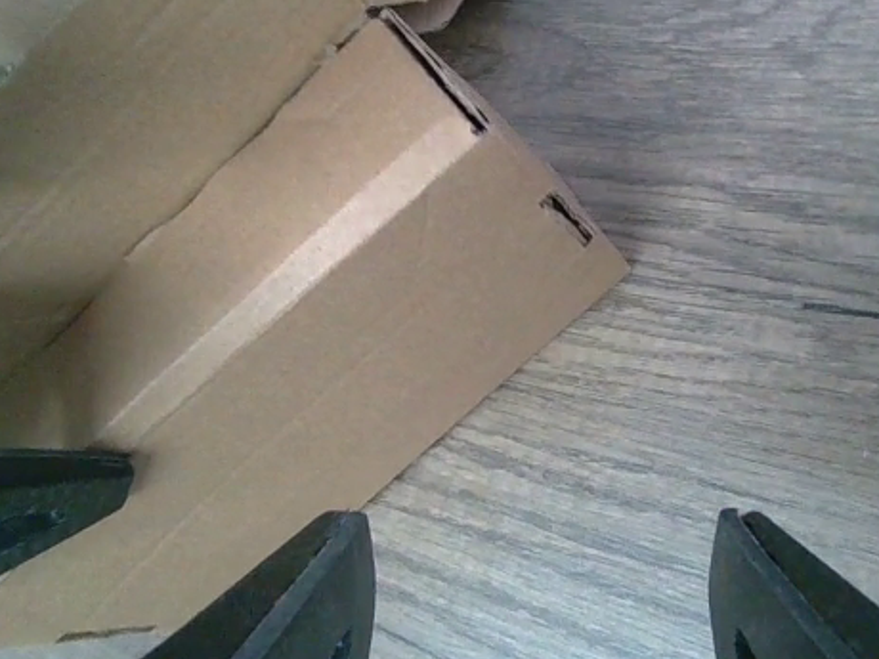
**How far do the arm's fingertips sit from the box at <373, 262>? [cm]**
8.4

